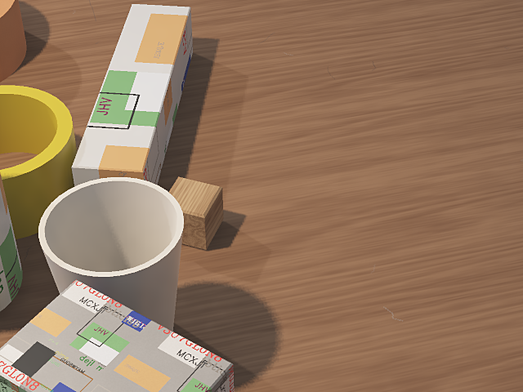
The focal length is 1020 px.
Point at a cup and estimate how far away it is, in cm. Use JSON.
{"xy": [118, 242], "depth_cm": 54.5}
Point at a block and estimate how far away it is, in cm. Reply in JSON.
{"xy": [198, 211], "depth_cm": 59.1}
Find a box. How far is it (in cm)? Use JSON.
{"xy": [138, 97], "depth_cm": 65.4}
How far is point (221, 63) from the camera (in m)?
0.753
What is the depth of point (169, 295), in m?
0.511
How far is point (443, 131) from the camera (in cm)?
69.3
